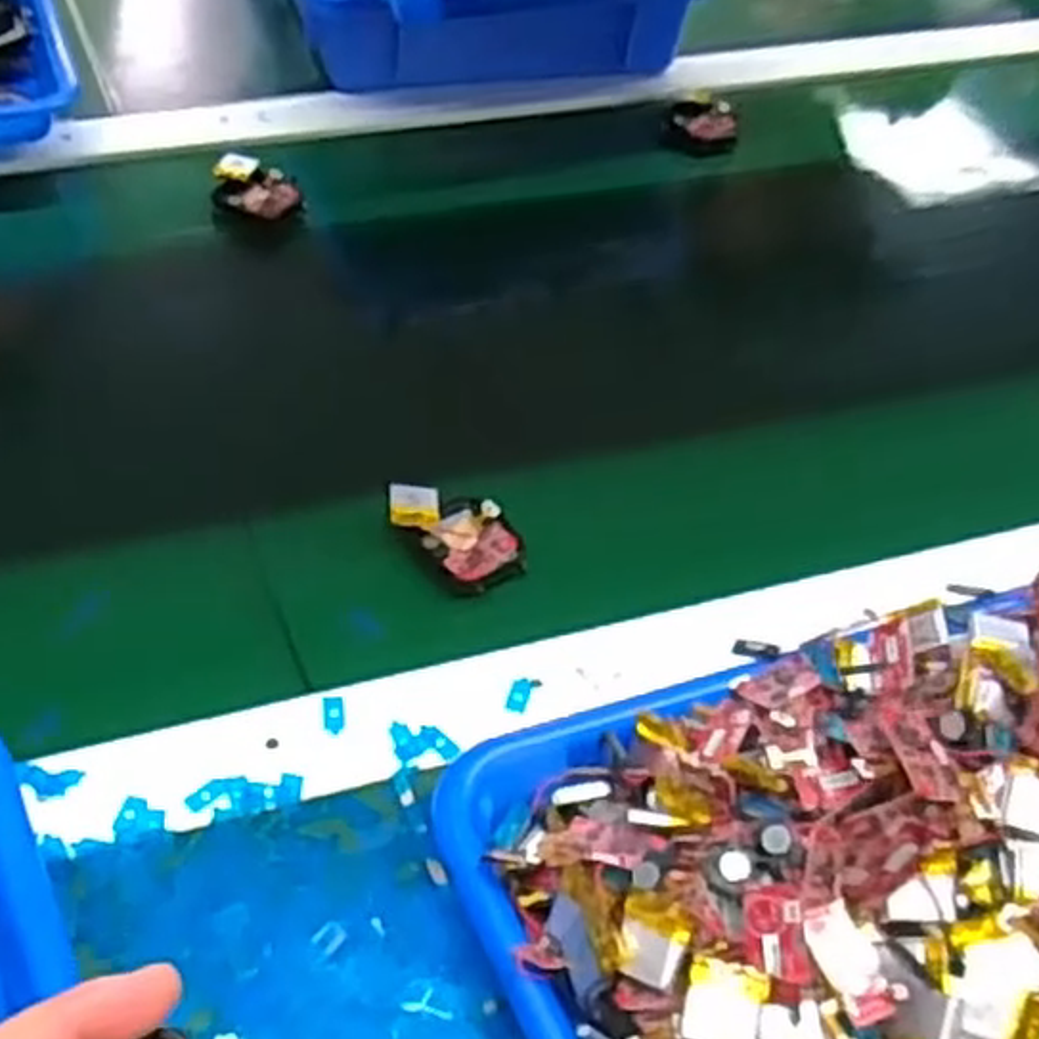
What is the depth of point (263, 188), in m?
0.66
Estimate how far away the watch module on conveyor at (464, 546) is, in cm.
49.8
